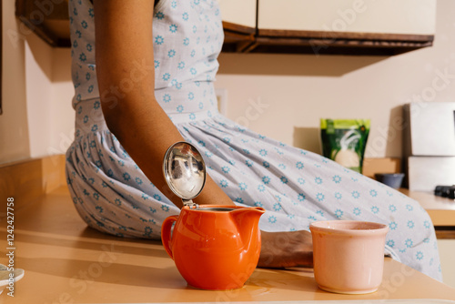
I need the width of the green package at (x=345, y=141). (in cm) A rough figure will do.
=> 16cm.
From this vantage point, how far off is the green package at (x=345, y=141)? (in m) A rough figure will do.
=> 2.37m.
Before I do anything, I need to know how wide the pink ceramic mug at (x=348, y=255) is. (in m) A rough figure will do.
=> 0.10m.
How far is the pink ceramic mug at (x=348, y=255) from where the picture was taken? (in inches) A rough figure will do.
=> 37in.
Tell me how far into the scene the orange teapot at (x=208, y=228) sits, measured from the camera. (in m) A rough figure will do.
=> 0.95m.
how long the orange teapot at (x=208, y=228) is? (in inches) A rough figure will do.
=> 7in.
